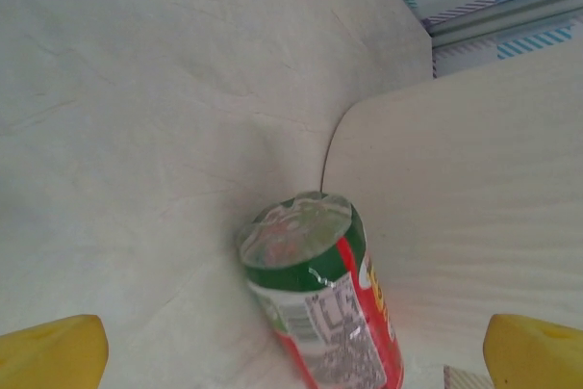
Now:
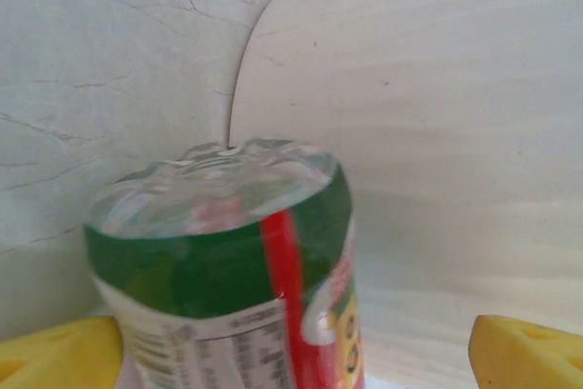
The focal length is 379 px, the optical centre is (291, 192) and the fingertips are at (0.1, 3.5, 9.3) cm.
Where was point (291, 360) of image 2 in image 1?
[357, 298]
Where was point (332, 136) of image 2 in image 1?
[380, 195]
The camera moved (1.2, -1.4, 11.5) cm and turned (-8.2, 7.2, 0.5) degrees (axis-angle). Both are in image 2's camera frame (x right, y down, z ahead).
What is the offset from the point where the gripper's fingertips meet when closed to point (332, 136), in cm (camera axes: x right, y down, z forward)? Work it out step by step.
In image 1: (380, 195)
Lens distortion: small
With the camera's turn undone = (380, 195) rotated by (8.2, -7.2, -0.5) degrees = (331, 140)
Disparity in y = 140 - 136 = 4 px, too small to triangulate
Depth ≈ 12.4 cm
Right of the camera = (x - centre x) × depth / focal length = (332 - 291) × 12.4 / 379 = 1.3 cm
Down from the camera = (y - centre y) × depth / focal length = (136 - 192) × 12.4 / 379 = -1.8 cm
Offset = (right, down, depth) - fingertips = (1.3, -1.8, 12.4) - (0.1, 3.5, 9.3) = (1.2, -5.3, 3.1) cm
Is that point where the fingertips would close? no
